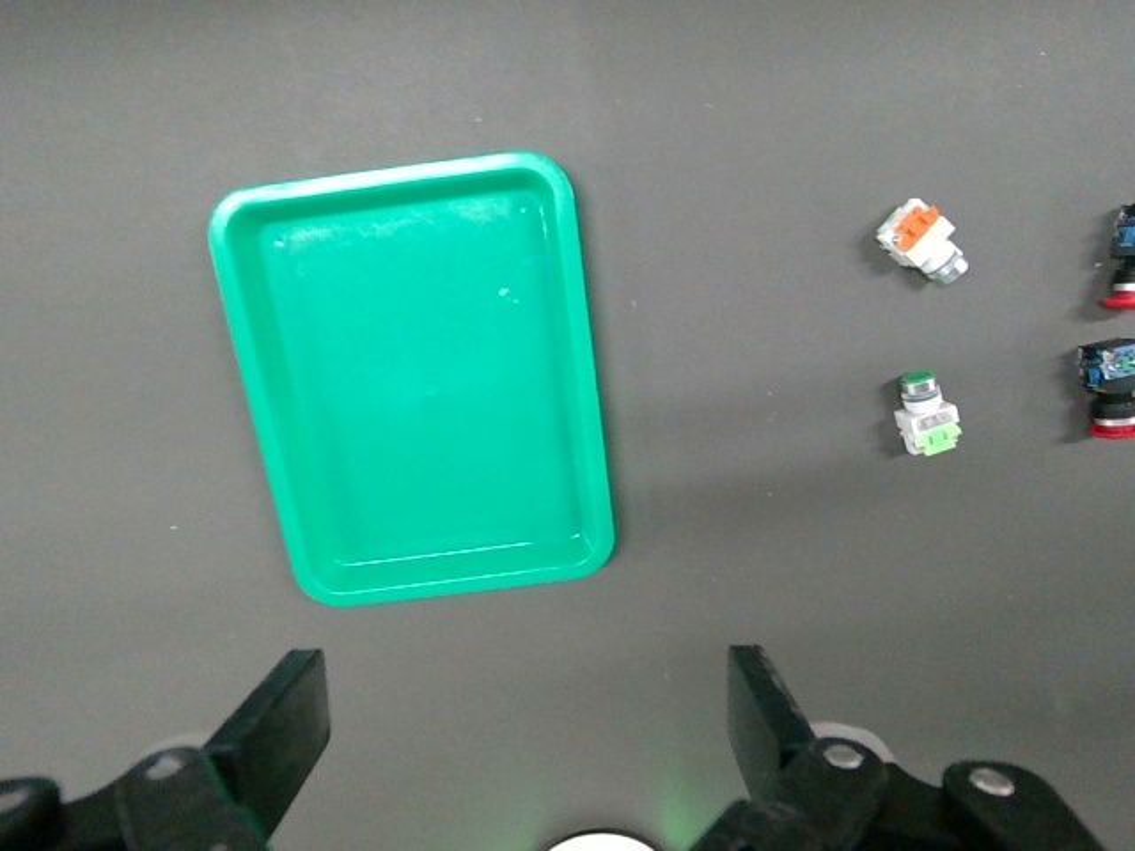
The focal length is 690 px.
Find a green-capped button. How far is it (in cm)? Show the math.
Location: (926, 413)
Edge pixels: (927, 373), (927, 454)
Apparent size = 454 - 373 = 81 px
Actual size ~ 6.5 cm
Depth = focal length * actual size / apparent size = 690 * 6.5 / 81 = 55.4 cm
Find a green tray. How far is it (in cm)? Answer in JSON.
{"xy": [417, 382], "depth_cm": 54.6}
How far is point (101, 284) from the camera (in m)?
0.522
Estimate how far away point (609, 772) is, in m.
0.650
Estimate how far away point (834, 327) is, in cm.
54.2
